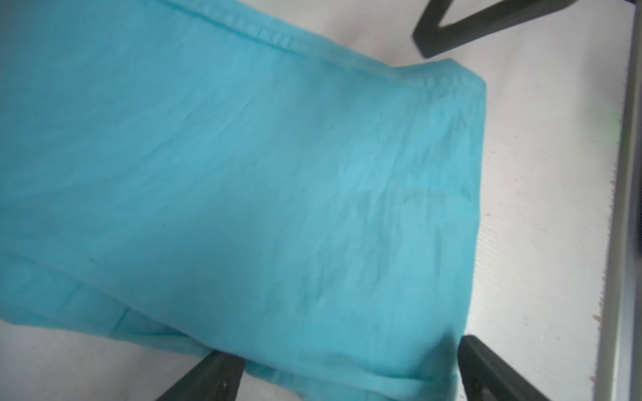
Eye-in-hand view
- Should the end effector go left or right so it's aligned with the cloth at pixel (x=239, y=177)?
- Left.
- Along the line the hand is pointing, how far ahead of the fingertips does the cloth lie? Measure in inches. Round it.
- 2in.
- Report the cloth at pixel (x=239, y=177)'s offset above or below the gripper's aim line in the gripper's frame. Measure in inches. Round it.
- Up by 2in.
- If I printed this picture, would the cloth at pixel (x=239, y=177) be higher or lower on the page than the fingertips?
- Higher.
